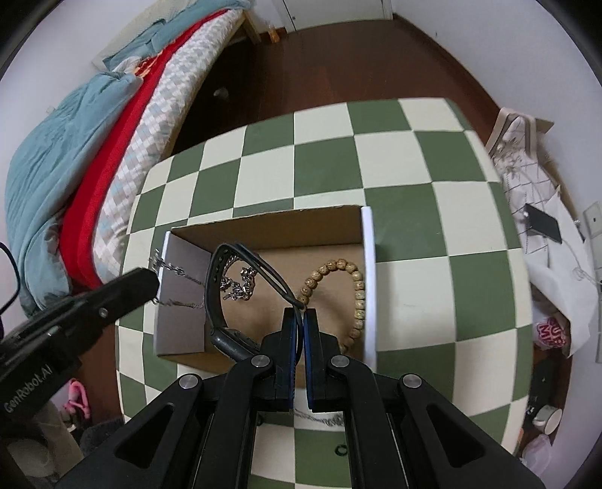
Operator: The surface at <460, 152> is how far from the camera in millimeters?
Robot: 200 mm from the camera.
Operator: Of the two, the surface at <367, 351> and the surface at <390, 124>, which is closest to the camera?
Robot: The surface at <367, 351>, by the look of it.
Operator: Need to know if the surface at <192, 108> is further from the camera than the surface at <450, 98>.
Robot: Yep
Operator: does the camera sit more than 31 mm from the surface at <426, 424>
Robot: Yep
